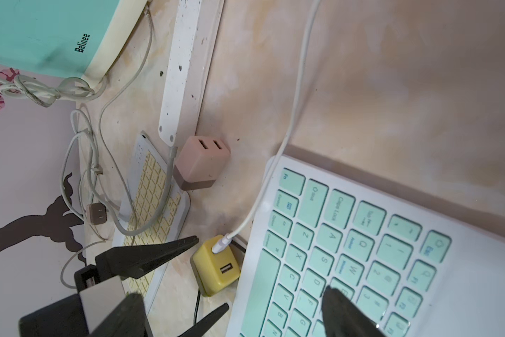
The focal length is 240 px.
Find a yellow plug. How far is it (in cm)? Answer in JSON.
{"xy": [214, 267], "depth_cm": 21.7}
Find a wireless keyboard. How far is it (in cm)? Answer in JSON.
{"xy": [463, 295], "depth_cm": 11.8}
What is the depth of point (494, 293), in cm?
11.1
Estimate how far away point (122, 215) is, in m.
0.422
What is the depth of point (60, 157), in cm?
64.3
